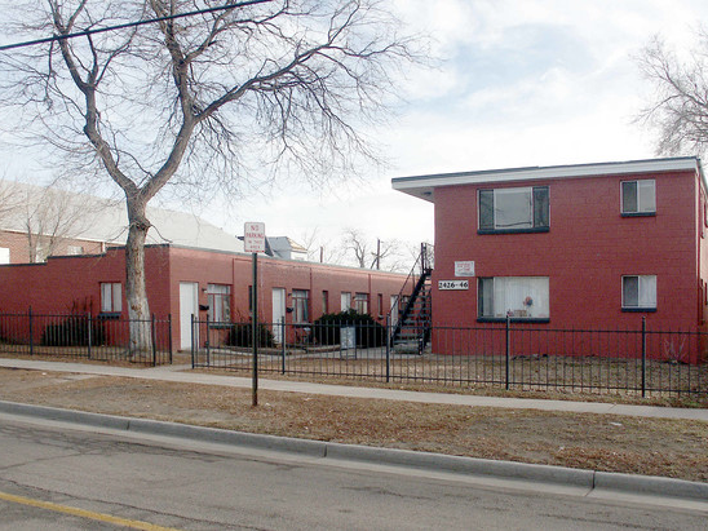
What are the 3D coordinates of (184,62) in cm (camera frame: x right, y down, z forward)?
(-483, -576, 2017)

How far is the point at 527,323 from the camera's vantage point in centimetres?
2189

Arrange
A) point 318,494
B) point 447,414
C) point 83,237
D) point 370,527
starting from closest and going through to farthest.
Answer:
1. point 370,527
2. point 318,494
3. point 447,414
4. point 83,237

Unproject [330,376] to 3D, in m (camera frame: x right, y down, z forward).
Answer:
(-0.54, 2.51, 15.96)

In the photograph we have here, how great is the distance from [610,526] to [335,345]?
2049cm

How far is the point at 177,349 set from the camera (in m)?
24.0

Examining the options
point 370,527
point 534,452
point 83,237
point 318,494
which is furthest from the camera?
point 83,237

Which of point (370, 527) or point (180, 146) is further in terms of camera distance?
point (180, 146)

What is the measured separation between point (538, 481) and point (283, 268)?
24.2 m

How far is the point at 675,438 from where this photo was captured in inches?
363

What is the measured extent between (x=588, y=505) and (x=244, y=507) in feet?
11.1

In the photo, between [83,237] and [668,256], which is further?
[83,237]

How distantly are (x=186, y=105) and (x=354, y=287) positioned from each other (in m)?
19.1

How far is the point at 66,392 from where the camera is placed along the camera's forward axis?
1388 centimetres

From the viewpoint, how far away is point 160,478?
25.4ft

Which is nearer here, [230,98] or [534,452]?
[534,452]

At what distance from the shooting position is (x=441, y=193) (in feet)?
75.6

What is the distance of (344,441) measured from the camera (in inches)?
371

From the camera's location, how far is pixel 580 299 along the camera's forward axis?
21.3m

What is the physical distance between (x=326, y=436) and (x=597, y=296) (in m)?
13.9

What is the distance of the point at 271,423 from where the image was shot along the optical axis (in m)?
10.7

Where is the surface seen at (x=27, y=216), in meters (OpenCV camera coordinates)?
(-19.52, -2.94, 42.62)

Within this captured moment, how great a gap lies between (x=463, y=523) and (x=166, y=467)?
3798 millimetres
